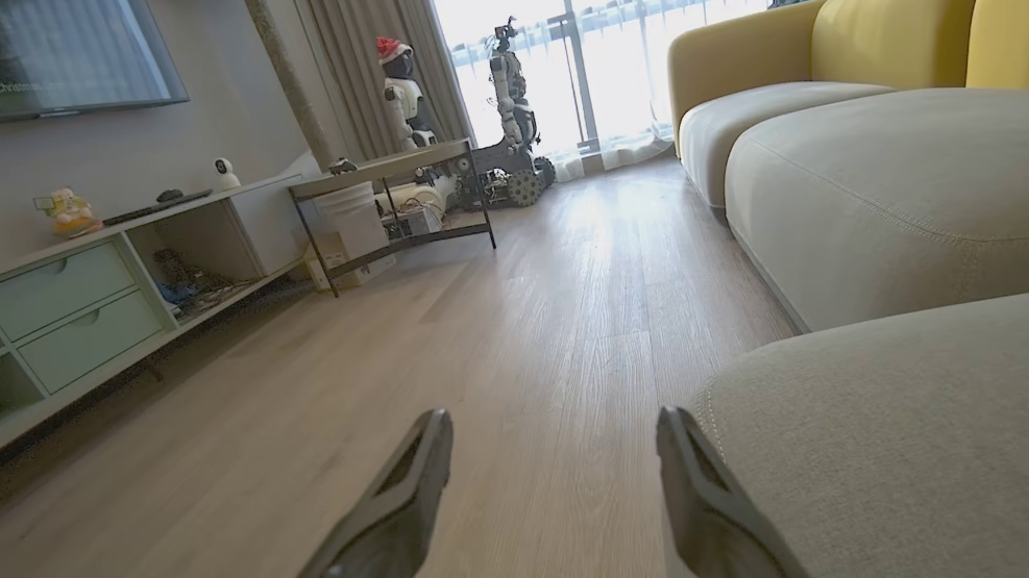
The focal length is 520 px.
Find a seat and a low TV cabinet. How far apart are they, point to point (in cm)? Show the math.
Seat: pixel (978, 467), depth ≈ 20.6 cm
Low TV cabinet: pixel (71, 300), depth ≈ 134.6 cm
Offset across the image ≈ 145.5 cm
Depth offset = 134.6 − 20.6 = 114.0 cm
Distance = √(offset across the image² + depth offset²) = √(145.5² + 114.0²) = 184.8 cm
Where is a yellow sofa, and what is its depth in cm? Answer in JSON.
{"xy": [884, 40], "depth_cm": 153.3}
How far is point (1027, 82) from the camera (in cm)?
99.6
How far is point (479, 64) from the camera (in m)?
3.296
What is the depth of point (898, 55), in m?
1.452
